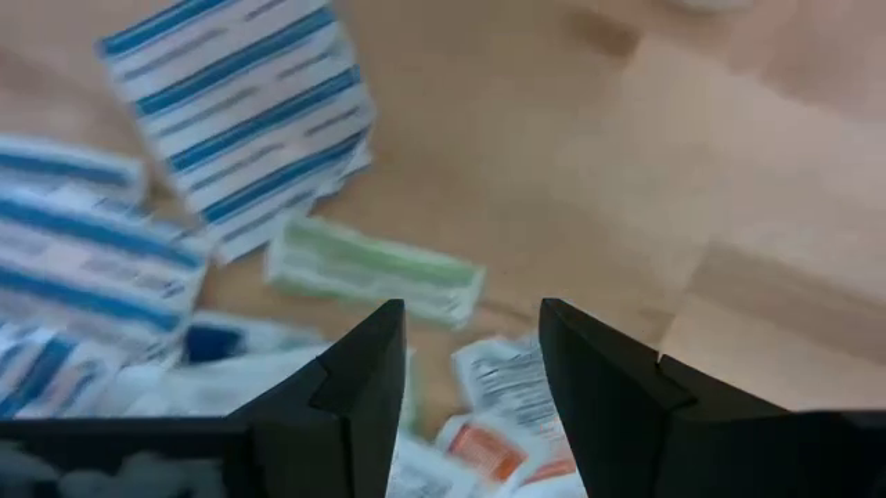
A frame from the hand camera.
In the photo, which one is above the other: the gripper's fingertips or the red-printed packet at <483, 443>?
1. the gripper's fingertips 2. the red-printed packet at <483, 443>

1. the gripper's fingertips

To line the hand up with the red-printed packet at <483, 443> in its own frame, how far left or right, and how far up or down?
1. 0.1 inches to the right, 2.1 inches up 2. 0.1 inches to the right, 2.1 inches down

2. 0.1 inches to the right, 2.1 inches down

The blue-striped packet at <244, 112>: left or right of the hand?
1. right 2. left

2. left

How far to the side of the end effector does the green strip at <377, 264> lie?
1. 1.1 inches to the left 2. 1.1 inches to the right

1. 1.1 inches to the left

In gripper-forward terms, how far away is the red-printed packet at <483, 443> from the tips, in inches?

0.6 inches

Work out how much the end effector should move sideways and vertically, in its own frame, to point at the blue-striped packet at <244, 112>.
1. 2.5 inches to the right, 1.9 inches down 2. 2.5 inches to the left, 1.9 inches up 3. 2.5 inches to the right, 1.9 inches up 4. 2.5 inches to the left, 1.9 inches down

2. 2.5 inches to the left, 1.9 inches up

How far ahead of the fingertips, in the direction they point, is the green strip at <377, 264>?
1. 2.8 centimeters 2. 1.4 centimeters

1. 2.8 centimeters

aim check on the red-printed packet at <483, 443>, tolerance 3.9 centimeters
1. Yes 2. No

2. No

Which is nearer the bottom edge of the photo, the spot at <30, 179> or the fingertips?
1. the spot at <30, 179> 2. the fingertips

2. the fingertips

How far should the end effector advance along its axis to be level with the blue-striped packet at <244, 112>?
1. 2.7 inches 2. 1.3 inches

2. 1.3 inches

